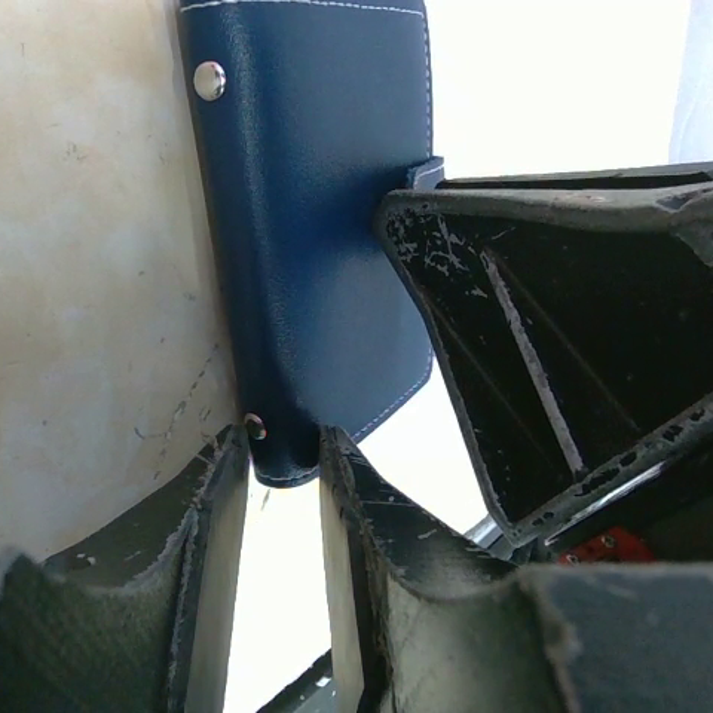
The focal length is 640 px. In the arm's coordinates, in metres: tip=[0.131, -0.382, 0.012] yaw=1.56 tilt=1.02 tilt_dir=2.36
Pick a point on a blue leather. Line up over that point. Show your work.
Blue leather: pixel (314, 129)
Going straight down, the gripper lands at: (272, 439)
Gap right in the image ≈ 0.006 m
Gap up in the image ≈ 0.068 m
Image right, in the arm's axes = (cos(yaw), sin(yaw)) = (cos(1.56), sin(1.56)) = (0.011, 1.000)
Image up, in the arm's axes = (-sin(yaw), cos(yaw)) = (-1.000, 0.011)
Move = gap right × image right + gap up × image up = 0.006 × (0.011, 1.000) + 0.068 × (-1.000, 0.011) = (-0.068, 0.007) m
Goal = tip + move = (0.131, -0.382) + (-0.068, 0.007) = (0.063, -0.375) m
Length of the move = √((-0.068)² + 0.007²) = 0.068 m
Lined up before the move (within 0.02 m)? 0.068 ≥ 0.02, so no
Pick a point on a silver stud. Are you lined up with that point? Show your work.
Silver stud: pixel (210, 73)
Going straight down, the gripper lands at: (272, 439)
Gap right in the image ≈ -0.018 m
Gap up in the image ≈ 0.077 m
Image right, in the arm's axes = (cos(yaw), sin(yaw)) = (cos(1.56), sin(1.56)) = (0.011, 1.000)
Image up, in the arm's axes = (-sin(yaw), cos(yaw)) = (-1.000, 0.011)
Move = gap right × image right + gap up × image up = -0.018 × (0.011, 1.000) + 0.077 × (-1.000, 0.011) = (-0.077, -0.017) m
Goal = tip + move = (0.131, -0.382) + (-0.077, -0.017) = (0.054, -0.399) m
Length of the move = √((-0.077)² + (-0.017)²) = 0.079 m
Lined up (within 0.02 m)? 0.079 ≥ 0.02, so no
